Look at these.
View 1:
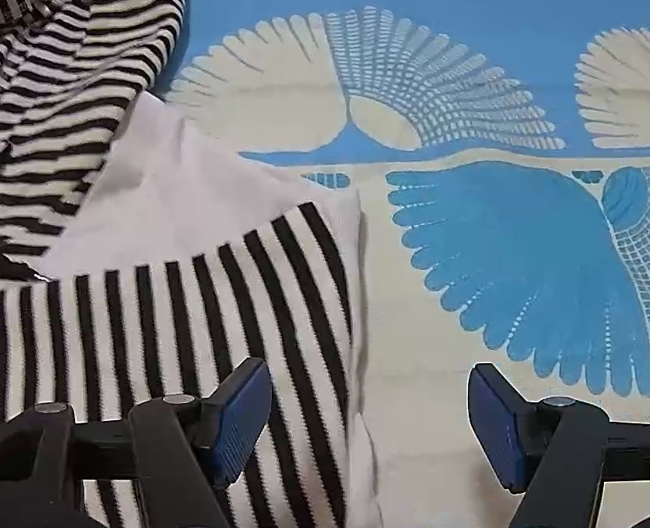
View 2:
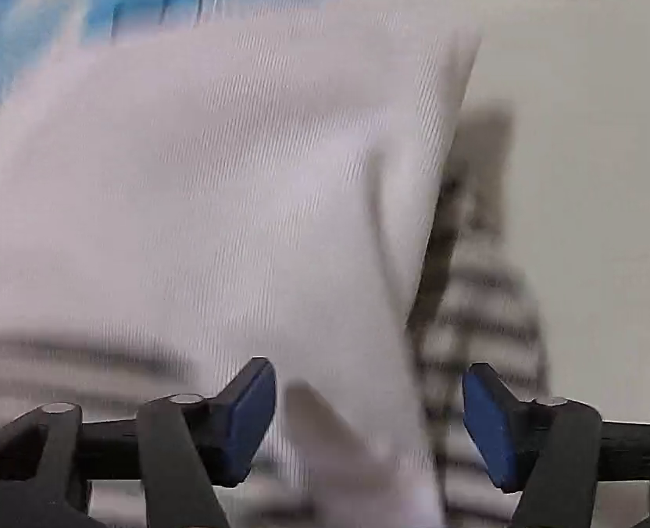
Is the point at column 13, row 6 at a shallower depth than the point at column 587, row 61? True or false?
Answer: false
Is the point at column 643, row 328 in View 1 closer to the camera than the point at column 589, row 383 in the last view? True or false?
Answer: false
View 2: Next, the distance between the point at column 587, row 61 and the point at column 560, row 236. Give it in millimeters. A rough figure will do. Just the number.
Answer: 102
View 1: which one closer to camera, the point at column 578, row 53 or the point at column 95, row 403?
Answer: point at column 95, row 403
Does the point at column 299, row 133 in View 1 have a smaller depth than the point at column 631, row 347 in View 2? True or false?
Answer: false
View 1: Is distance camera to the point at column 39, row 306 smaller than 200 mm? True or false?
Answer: false
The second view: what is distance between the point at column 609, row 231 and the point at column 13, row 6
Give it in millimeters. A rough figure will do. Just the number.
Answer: 642
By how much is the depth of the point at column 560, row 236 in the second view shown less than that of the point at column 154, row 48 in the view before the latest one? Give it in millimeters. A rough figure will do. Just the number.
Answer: 147
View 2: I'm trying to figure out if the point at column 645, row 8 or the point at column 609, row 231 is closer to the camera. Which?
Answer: point at column 609, row 231
